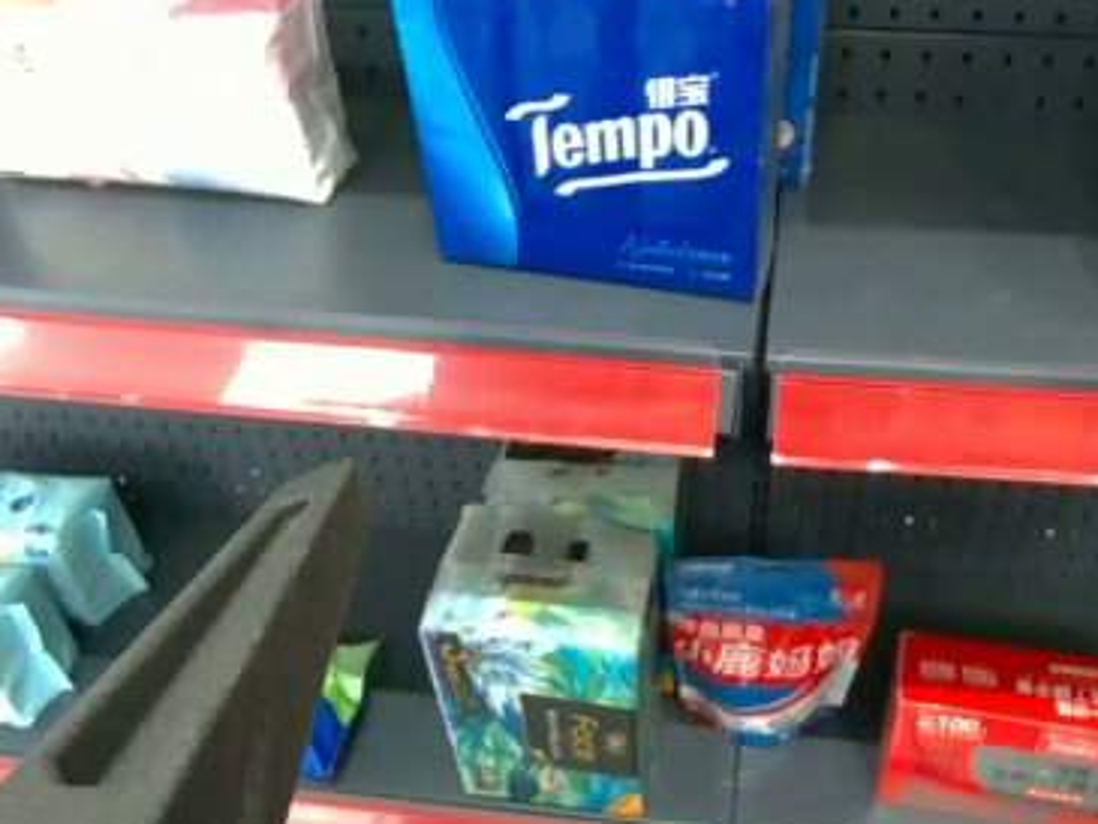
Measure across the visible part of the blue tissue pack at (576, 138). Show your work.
Actual size ≈ 16.0 cm
Endpoints: (419, 138), (777, 138)
Size in pixels = 777 - 419 = 358 px
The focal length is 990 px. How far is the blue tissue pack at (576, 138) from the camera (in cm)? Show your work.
Distance from the camera = focal length · actual size / size in pixels = 990 · 16.0 / 358 = 44.2 cm
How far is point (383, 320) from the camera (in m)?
0.44
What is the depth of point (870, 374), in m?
0.42
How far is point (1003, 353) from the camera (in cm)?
43.3
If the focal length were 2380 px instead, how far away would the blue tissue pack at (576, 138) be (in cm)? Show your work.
Distance from the camera = focal length · actual size / size in pixels = 2380 · 16.0 / 358 = 106.4 cm
